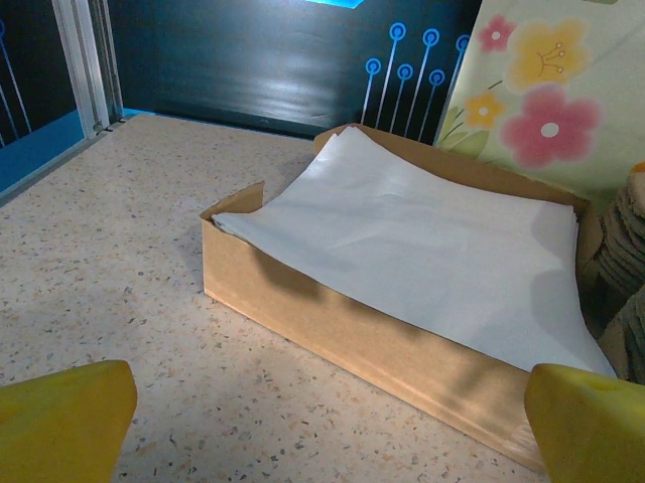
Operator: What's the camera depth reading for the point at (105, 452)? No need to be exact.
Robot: 0.08 m
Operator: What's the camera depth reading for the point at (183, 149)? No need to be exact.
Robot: 0.40 m
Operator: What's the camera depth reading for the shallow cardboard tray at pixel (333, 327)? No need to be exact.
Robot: 0.19 m
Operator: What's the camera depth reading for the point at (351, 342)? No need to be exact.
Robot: 0.19 m
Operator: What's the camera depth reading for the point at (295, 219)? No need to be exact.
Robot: 0.26 m
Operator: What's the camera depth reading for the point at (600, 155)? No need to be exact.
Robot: 0.30 m
